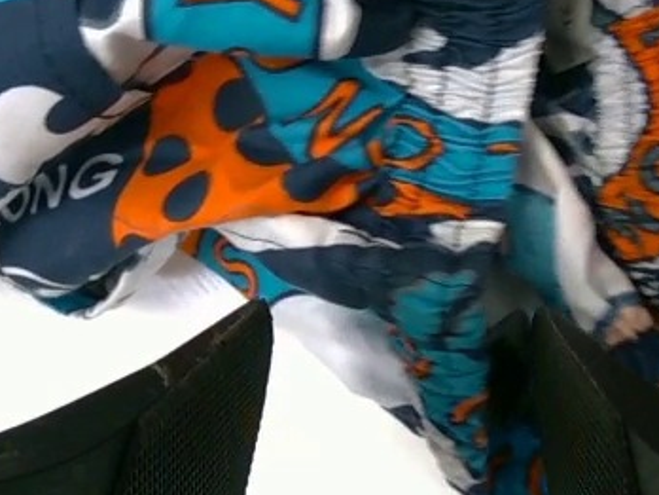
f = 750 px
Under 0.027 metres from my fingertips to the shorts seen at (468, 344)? yes
